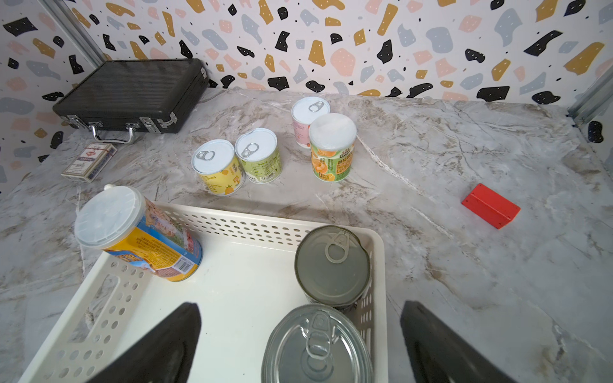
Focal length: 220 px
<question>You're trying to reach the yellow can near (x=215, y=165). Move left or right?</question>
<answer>left</answer>
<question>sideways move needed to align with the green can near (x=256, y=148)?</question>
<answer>left: 8.2 cm</answer>
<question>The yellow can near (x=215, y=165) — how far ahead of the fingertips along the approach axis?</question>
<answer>27.7 cm</answer>
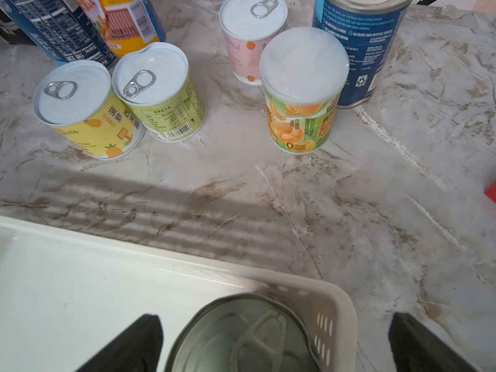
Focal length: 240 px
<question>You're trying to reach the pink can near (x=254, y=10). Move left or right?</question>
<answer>left</answer>
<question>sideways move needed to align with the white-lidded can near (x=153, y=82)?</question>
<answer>left: 12.2 cm</answer>
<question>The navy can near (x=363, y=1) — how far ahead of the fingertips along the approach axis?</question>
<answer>17.7 cm</answer>
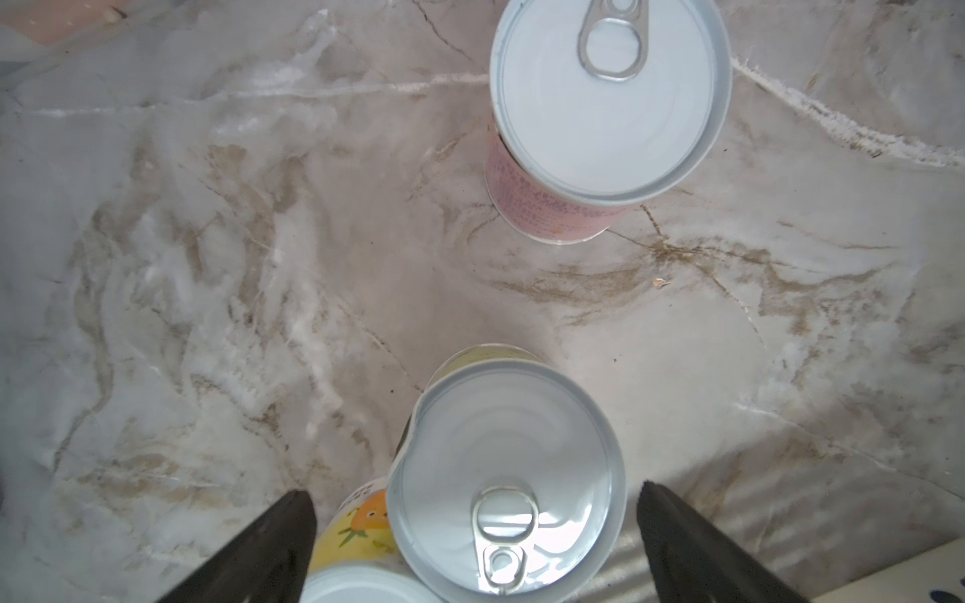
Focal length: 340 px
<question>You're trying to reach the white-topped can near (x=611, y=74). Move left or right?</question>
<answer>right</answer>
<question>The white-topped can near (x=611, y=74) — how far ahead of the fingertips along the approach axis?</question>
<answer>6.2 cm</answer>
